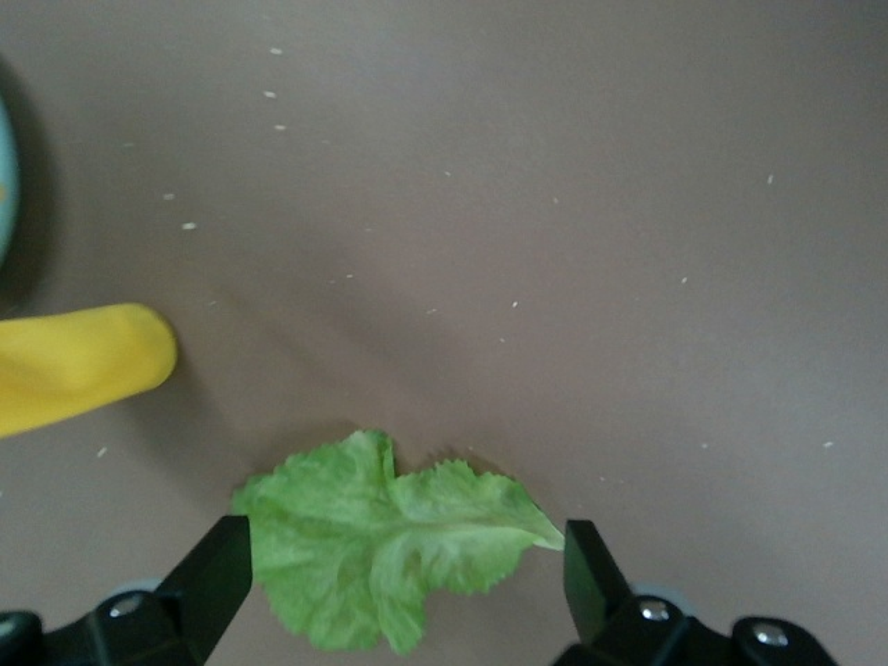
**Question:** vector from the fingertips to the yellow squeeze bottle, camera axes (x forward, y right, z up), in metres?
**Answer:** (0.054, -0.144, 0.048)

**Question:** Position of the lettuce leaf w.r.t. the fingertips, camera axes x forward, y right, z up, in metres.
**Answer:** (0.112, -0.036, -0.046)

